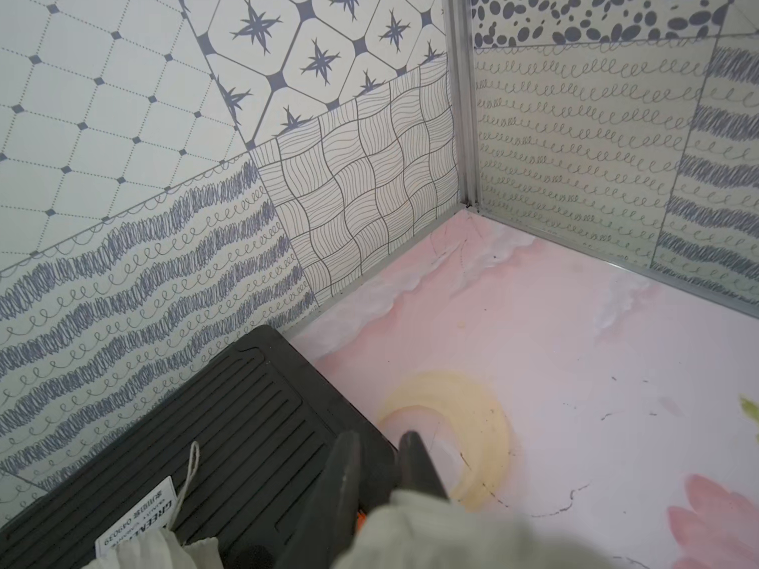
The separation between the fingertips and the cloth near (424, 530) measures 0.034 m.
